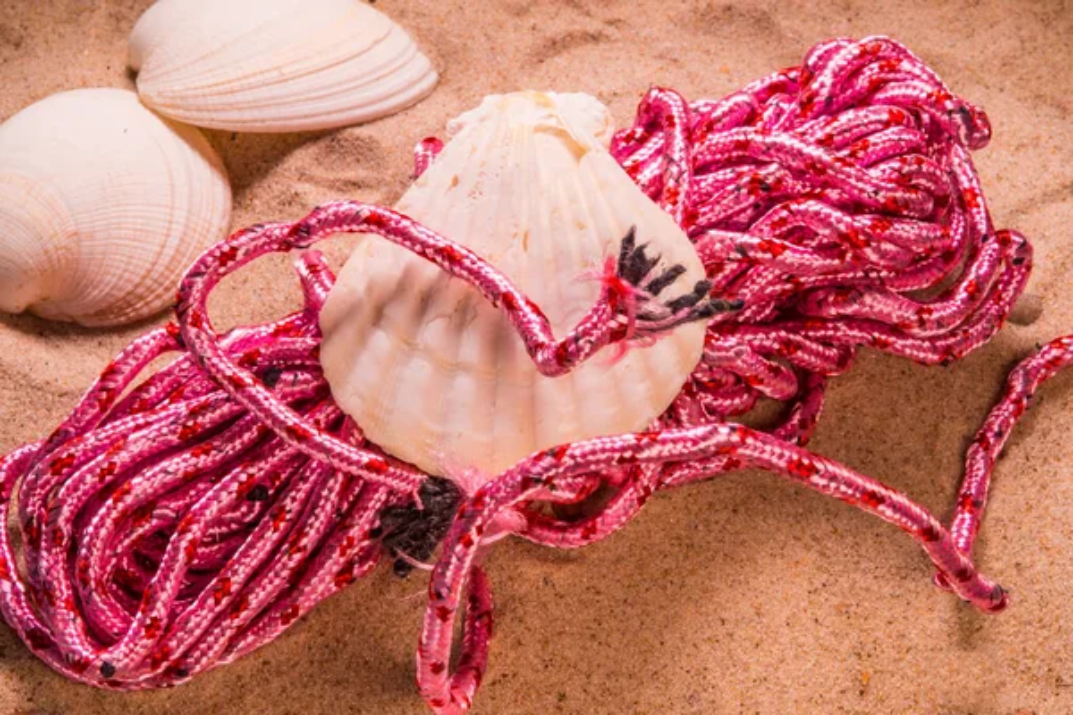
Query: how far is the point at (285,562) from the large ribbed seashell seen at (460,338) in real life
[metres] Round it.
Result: The distance is about 0.08 metres.
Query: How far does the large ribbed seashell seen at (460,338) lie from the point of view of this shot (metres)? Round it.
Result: Looks like 0.45 metres.
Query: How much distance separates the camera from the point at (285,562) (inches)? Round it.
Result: I'd say 18 inches.
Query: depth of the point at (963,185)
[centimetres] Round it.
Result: Roughly 50 centimetres.
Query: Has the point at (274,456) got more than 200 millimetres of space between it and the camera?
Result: Yes
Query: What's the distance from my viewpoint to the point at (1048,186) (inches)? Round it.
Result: Its depth is about 22 inches.
